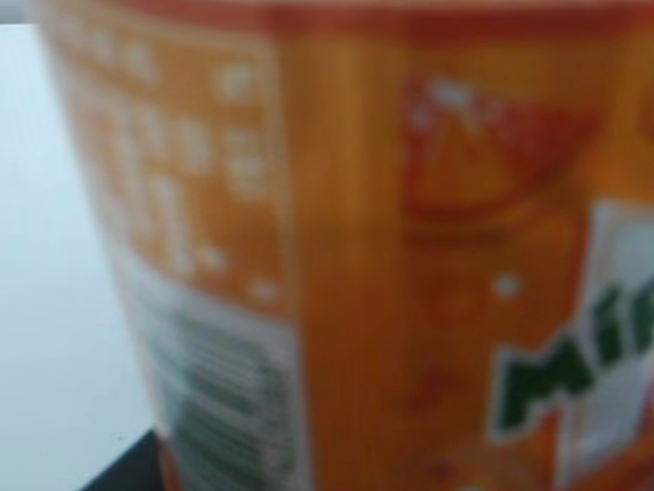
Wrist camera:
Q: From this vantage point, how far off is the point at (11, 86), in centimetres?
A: 46.2 cm.
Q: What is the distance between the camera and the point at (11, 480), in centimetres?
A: 23.4 cm.
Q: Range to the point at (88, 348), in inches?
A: 10.8 in.
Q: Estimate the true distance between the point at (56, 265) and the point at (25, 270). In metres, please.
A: 0.012 m.
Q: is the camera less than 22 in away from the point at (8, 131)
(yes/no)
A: Yes.
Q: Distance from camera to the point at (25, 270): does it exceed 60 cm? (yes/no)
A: No.
